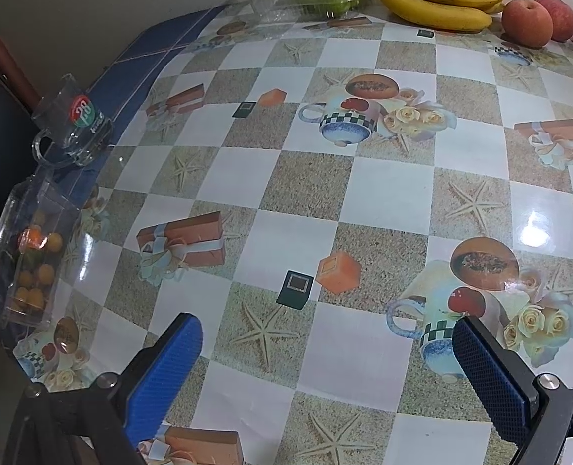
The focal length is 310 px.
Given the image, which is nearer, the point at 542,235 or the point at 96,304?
the point at 542,235

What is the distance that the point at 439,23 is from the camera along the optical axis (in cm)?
28.3

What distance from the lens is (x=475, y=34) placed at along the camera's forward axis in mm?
276

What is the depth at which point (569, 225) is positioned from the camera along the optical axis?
16.5 centimetres

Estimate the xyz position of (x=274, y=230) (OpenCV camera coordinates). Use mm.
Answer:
(-9, -1, 235)

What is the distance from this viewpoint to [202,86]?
0.35m

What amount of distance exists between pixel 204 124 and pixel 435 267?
273 mm

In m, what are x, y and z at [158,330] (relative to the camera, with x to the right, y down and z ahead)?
(-0.107, 0.080, 0.227)

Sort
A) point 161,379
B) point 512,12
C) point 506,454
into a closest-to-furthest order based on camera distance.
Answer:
point 161,379 < point 506,454 < point 512,12

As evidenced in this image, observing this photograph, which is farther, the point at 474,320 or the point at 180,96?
the point at 180,96

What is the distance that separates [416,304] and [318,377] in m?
0.08

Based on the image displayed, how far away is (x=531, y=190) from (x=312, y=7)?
1.225 ft

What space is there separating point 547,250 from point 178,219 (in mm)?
311

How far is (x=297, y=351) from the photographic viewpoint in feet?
0.63

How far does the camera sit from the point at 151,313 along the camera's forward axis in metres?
0.24

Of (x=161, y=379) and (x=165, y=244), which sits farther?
(x=165, y=244)

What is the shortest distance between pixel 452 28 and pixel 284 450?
472mm

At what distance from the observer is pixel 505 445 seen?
0.12 metres

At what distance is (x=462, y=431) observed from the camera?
0.14 meters

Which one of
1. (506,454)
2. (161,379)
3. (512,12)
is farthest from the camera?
(512,12)

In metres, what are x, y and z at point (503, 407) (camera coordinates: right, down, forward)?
(0.060, 0.051, 0.060)

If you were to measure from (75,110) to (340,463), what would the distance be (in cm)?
46.1

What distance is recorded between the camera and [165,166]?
12.02 inches
